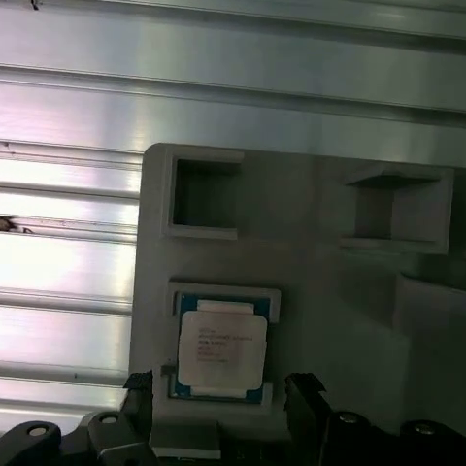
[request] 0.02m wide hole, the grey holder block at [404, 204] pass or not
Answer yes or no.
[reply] No
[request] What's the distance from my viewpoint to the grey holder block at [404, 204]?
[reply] The distance between the lens and the grey holder block at [404, 204] is 19.3cm.
